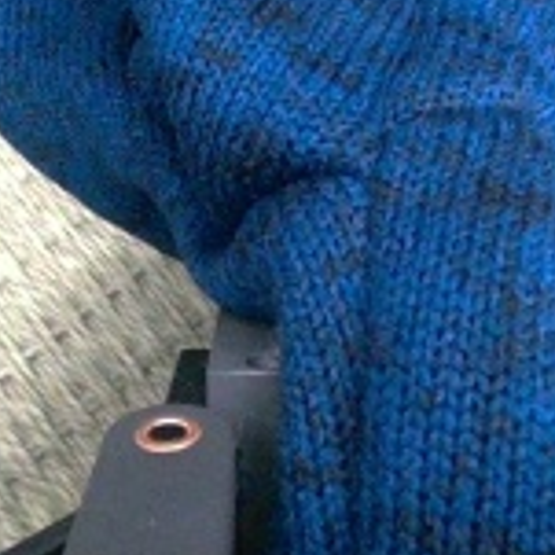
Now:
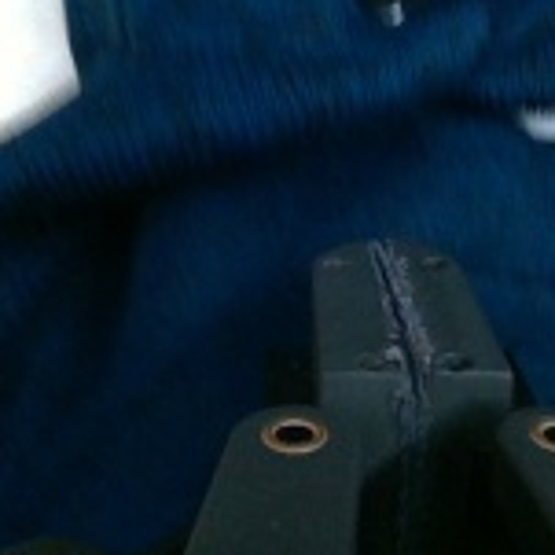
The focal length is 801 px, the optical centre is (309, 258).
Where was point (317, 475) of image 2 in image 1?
on the gripper
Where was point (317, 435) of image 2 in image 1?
on the gripper
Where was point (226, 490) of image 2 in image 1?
on the gripper
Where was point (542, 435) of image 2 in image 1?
on the gripper
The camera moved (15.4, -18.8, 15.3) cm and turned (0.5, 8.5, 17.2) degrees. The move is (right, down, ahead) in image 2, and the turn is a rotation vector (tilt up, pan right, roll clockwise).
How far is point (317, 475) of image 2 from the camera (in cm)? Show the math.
Match in image 1: it moves with the camera, so can't triangulate
Depth ≈ 6.7 cm
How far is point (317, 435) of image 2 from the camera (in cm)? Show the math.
Match in image 1: it moves with the camera, so can't triangulate
Depth ≈ 7.2 cm
